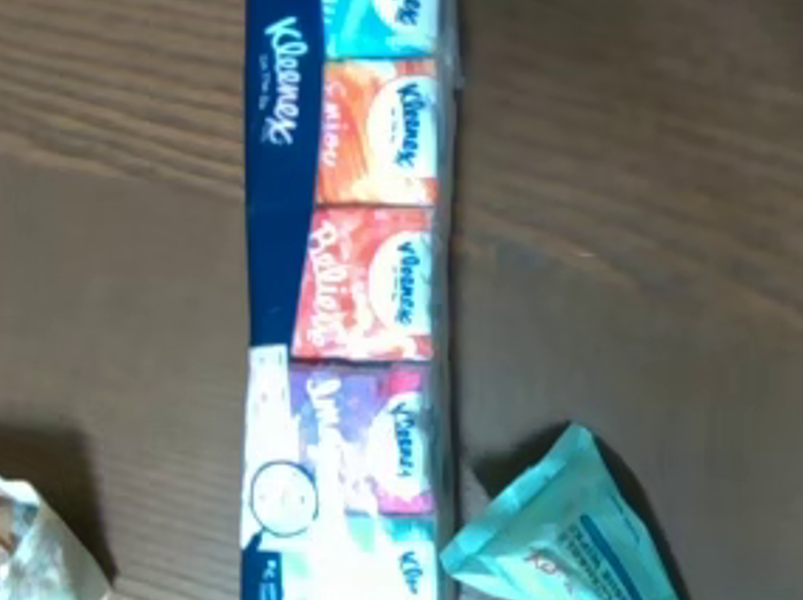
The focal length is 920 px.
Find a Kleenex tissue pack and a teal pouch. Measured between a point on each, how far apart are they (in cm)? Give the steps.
Kleenex tissue pack: at (347, 12), depth ≈ 32.8 cm
Teal pouch: at (553, 553), depth ≈ 32.8 cm
Gap across the image ≈ 20.8 cm
Depth gap = 32.8 - 32.8 = 0.0 cm
Distance = √(gap across the image² + depth gap²) = √(20.8² + 0.0²) = 20.8 cm
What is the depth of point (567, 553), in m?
0.330
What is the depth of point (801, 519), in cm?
37.3
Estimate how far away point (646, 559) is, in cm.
34.9
